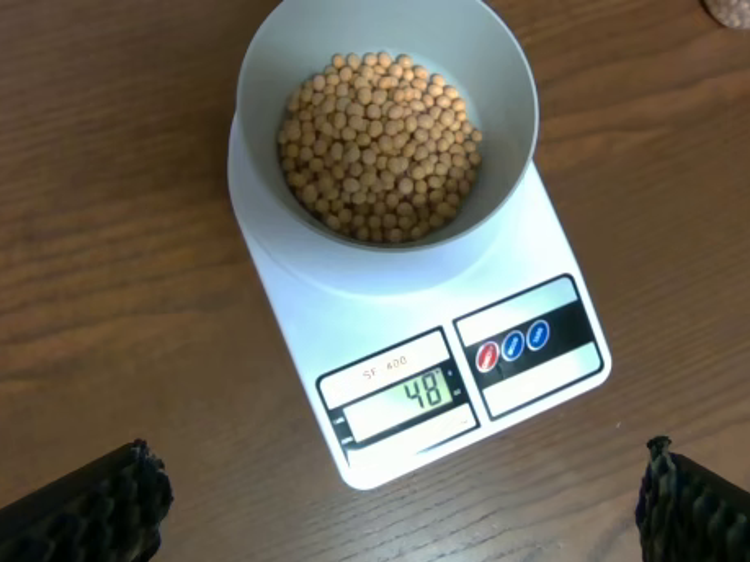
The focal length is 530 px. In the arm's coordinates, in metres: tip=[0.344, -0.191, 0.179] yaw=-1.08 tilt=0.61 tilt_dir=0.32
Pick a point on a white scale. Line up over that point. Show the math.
White scale: at (445, 334)
Where the gripper would land: (365, 413)
Error right in the picture ≈ 0.038 m
Error up in the picture ≈ 0.040 m
Picture right, in the arm's axes = (cos(yaw), sin(yaw)) = (cos(-1.08), sin(-1.08)) = (0.471, -0.882)
Picture up, in the arm's axes = (-sin(yaw), cos(yaw)) = (0.882, 0.471)
Move = error right × picture right + error up × picture up = 0.038 × (0.471, -0.882) + 0.040 × (0.882, 0.471) = (0.053, -0.015) m
Goal = tip + move = (0.344, -0.191) + (0.053, -0.015) = (0.397, -0.206) m
Length of the move = √(0.053² + (-0.015)²) = 0.055 m
Lined up already (within 0.02 m)? 0.055 ≥ 0.02, so no
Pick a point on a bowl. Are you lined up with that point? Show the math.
Bowl: at (453, 33)
Where the gripper would land: (365, 413)
Error right in the picture ≈ 0.032 m
Error up in the picture ≈ 0.169 m
Picture right, in the arm's axes = (cos(yaw), sin(yaw)) = (cos(-1.08), sin(-1.08)) = (0.471, -0.882)
Picture up, in the arm's axes = (-sin(yaw), cos(yaw)) = (0.882, 0.471)
Move = error right × picture right + error up × picture up = 0.032 × (0.471, -0.882) + 0.169 × (0.882, 0.471) = (0.164, 0.051) m
Goal = tip + move = (0.344, -0.191) + (0.164, 0.051) = (0.508, -0.140) m
Length of the move = √(0.164² + 0.051²) = 0.172 m
Lined up (within 0.02 m)? 0.172 ≥ 0.02, so no
